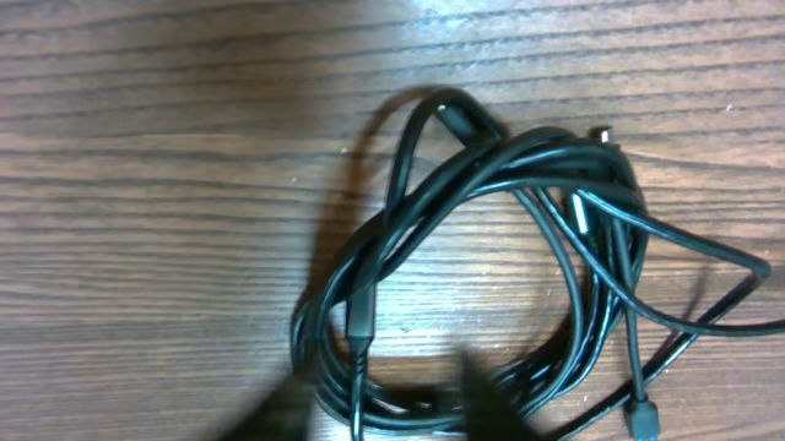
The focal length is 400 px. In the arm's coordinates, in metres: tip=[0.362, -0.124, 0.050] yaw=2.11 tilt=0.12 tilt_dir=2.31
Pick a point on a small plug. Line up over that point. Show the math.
Small plug: at (642, 409)
Going straight down, the gripper lands at: (378, 278)
Gap right in the image: about 0.138 m
Gap up in the image: about -0.104 m
Image right, in the arm's axes = (cos(yaw), sin(yaw)) = (cos(2.11), sin(2.11)) = (-0.513, 0.858)
Image up, in the arm's axes = (-sin(yaw), cos(yaw)) = (-0.858, -0.513)
Move = gap right * image right + gap up * image up = 0.138 * (-0.513, 0.858) + (-0.104) * (-0.858, -0.513) = (0.018, 0.172) m
Target = tip + move = (0.362, -0.124) + (0.018, 0.172) = (0.380, 0.048) m
Length of the move = sqrt(0.018^2 + 0.172^2) = 0.173 m
Lined up already (within 0.02 m)? 0.173 >= 0.02, so no
